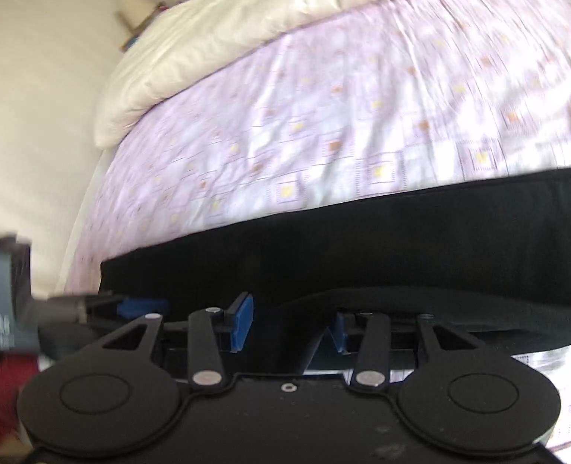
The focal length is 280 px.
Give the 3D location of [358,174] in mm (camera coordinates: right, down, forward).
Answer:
(60, -47, 222)

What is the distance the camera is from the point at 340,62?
0.936ft

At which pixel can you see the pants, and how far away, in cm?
[357,248], 19.2 cm

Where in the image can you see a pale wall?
(33, 136)

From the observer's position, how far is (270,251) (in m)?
0.23

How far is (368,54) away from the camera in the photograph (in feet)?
0.88

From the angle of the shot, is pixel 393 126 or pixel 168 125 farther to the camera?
pixel 168 125

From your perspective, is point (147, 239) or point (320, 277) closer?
point (320, 277)

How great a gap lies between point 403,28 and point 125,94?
1.951ft

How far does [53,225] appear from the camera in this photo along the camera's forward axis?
95.3 centimetres

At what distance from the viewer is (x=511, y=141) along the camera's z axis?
0.527 feet

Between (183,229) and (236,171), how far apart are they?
9.4cm

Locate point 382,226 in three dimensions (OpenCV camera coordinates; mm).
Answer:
(68, -4, 188)

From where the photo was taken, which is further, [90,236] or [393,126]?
[90,236]

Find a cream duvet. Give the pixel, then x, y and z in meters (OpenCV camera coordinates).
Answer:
[208,43], at (-0.142, -0.351, 0.418)

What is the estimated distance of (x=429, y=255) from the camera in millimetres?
165

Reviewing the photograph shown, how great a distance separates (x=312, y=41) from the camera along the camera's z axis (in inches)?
13.10

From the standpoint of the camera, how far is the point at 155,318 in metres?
0.09

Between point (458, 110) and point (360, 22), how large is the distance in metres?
0.22

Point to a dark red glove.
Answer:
(3, 397)

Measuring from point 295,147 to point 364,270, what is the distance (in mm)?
146
